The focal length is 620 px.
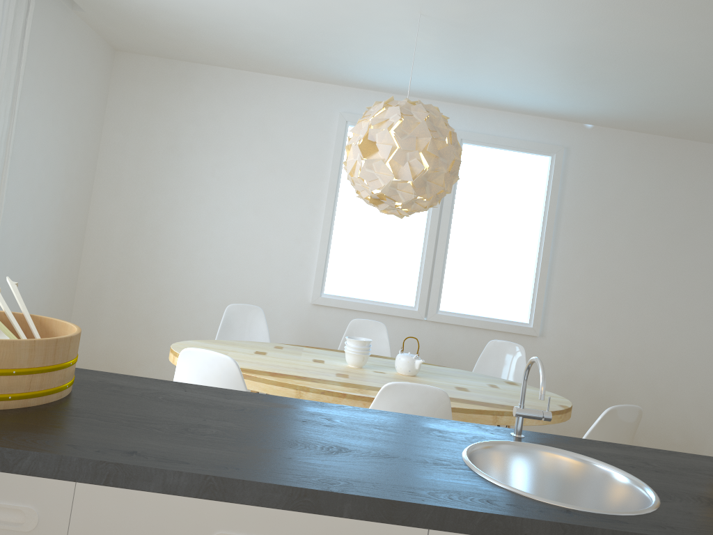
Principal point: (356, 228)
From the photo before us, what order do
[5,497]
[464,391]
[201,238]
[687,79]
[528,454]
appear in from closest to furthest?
[5,497] → [528,454] → [464,391] → [687,79] → [201,238]

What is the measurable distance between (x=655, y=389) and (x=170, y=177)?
4352mm

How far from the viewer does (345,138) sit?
5048mm

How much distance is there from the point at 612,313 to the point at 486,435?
13.1 feet

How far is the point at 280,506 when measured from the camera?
104 cm

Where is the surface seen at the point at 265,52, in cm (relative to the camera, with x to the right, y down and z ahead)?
(-66, -128, 449)

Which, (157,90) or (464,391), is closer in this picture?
(464,391)

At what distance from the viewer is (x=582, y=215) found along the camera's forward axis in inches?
202

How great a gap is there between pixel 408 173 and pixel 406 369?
109 cm

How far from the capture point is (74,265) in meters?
4.86

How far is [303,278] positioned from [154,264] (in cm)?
121

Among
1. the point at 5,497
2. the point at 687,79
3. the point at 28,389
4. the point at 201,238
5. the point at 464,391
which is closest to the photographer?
the point at 5,497

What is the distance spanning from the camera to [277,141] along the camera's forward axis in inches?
199

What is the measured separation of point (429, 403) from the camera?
7.67 feet

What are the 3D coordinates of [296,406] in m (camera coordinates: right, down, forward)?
(-0.15, 0.45, 1.56)

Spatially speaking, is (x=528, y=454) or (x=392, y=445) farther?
(x=528, y=454)

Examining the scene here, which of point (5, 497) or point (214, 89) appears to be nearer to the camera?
point (5, 497)

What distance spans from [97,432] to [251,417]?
0.35 meters

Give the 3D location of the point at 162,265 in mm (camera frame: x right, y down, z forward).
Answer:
(-1570, 295, 4989)

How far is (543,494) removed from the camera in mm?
1485

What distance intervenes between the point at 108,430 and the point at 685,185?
5194 mm

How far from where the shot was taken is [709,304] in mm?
5144

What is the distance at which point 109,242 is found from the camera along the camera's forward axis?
4977 millimetres
